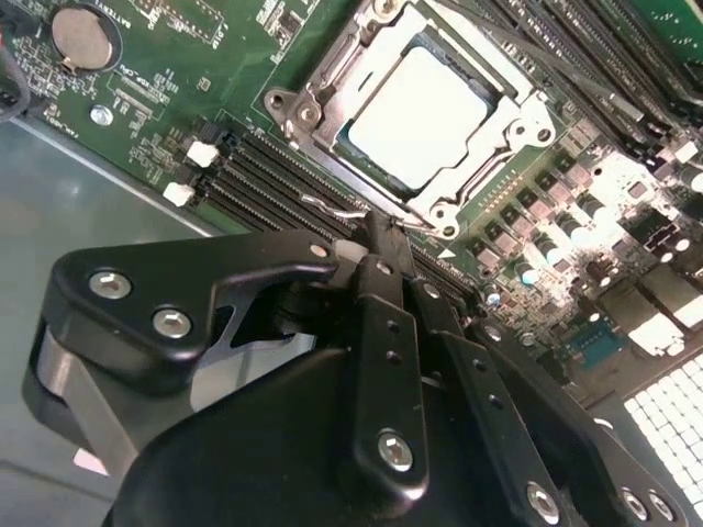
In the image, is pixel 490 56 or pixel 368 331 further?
pixel 490 56

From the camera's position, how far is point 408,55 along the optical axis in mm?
157

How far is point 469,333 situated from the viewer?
11.6cm

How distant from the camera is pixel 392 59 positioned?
0.522 ft

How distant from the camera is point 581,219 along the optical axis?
203 mm

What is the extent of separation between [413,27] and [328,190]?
72 mm

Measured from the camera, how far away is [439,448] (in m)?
0.07

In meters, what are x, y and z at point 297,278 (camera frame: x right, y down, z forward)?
(-0.013, 0.004, 0.104)

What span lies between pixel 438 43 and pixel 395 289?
101 mm

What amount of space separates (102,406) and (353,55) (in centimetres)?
14.1

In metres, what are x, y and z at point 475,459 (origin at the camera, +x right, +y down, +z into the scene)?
(0.021, 0.034, 0.073)

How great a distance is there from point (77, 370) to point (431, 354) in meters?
0.07

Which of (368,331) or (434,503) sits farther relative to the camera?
(368,331)

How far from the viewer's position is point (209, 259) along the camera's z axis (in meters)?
0.09

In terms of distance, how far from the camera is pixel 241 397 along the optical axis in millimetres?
69

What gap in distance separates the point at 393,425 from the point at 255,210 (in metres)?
0.15

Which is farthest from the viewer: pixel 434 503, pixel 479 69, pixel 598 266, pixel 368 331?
pixel 598 266

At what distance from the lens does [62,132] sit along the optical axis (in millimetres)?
178

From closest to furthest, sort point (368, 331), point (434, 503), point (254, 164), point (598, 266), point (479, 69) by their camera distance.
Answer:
point (434, 503) < point (368, 331) < point (479, 69) < point (254, 164) < point (598, 266)

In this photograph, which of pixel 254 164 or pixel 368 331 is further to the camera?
pixel 254 164

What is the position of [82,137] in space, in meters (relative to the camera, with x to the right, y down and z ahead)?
(-0.111, -0.051, 0.179)

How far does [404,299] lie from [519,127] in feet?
0.32

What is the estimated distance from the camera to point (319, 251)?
0.11 m
